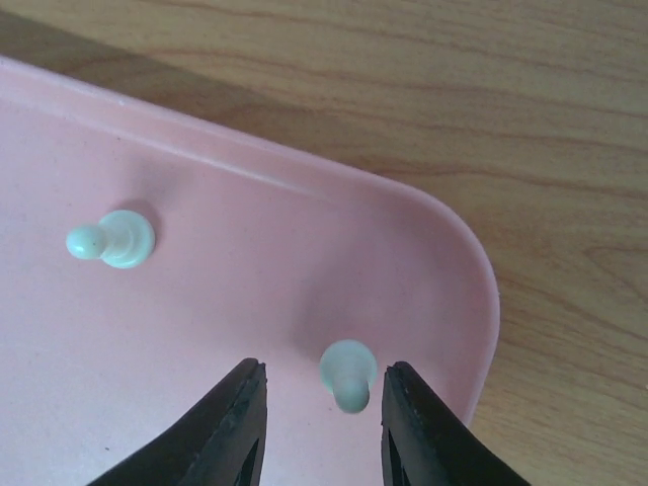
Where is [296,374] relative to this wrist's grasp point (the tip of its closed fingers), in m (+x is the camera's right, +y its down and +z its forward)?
(-0.009, 0.003, 0.016)

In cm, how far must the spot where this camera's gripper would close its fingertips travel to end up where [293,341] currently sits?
2.0

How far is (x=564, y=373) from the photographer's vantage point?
0.372ft

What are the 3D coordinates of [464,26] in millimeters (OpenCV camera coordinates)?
(39, -61, 111)

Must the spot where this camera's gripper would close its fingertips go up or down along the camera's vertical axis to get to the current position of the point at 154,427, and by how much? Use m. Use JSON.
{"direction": "down", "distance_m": 0.019}

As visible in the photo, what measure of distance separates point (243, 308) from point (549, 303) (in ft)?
0.286

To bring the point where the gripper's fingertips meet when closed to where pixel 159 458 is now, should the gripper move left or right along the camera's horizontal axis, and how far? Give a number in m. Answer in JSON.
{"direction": "left", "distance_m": 0.024}

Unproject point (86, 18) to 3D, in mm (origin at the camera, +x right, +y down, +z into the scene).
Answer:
(-68, -64, 112)

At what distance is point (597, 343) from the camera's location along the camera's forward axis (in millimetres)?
113

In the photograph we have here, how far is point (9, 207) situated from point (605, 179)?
6.67 inches

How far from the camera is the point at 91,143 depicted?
11.0 cm

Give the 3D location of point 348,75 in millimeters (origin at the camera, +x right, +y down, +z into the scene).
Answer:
(7, -47, 112)

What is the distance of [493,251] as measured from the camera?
0.113 m

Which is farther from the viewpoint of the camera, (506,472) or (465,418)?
(465,418)

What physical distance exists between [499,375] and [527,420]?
0.052 ft

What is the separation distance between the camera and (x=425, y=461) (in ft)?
0.205

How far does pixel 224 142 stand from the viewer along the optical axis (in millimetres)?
101

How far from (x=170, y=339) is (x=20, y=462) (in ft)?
0.186

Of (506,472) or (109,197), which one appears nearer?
(506,472)

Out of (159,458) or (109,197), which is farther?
(109,197)

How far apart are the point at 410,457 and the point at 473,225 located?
65 mm

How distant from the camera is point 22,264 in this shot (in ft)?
0.366

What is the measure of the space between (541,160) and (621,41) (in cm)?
4.0

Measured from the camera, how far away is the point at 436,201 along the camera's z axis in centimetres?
9.8

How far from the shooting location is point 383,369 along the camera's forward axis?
0.111 m
